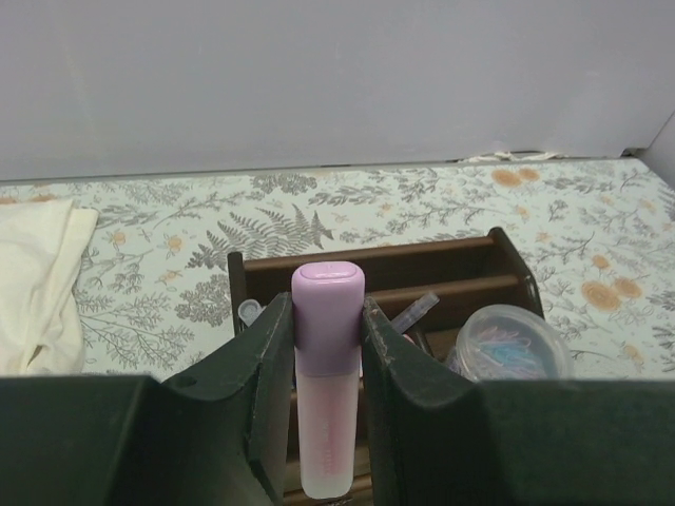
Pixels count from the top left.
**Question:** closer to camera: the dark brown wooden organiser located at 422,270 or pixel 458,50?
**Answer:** The dark brown wooden organiser located at 422,270

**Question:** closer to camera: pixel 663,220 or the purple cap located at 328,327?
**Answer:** The purple cap located at 328,327

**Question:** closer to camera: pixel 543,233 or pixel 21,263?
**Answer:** Pixel 21,263

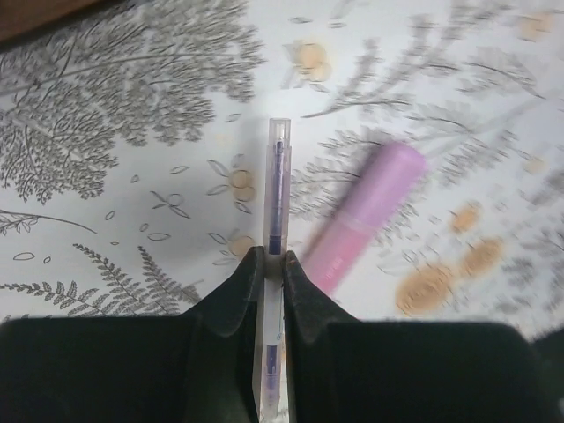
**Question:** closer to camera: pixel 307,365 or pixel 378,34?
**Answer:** Pixel 307,365

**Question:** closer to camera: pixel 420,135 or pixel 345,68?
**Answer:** Pixel 345,68

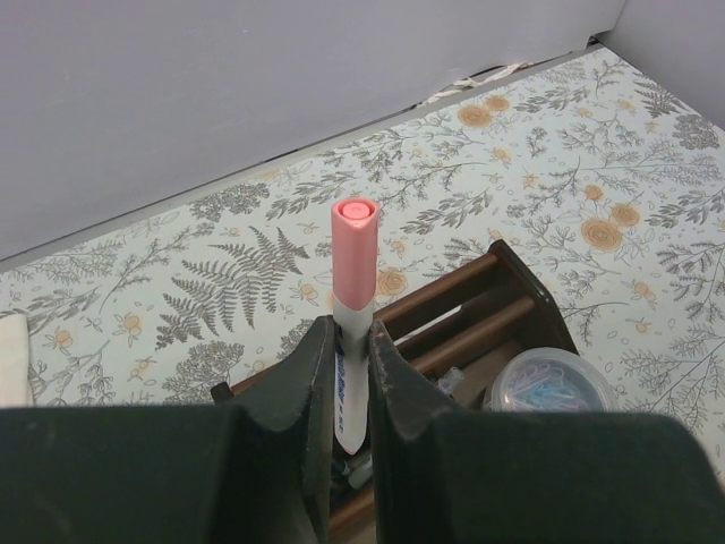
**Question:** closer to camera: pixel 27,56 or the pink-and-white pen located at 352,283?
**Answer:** The pink-and-white pen located at 352,283

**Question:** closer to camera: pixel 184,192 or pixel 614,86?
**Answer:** Pixel 184,192

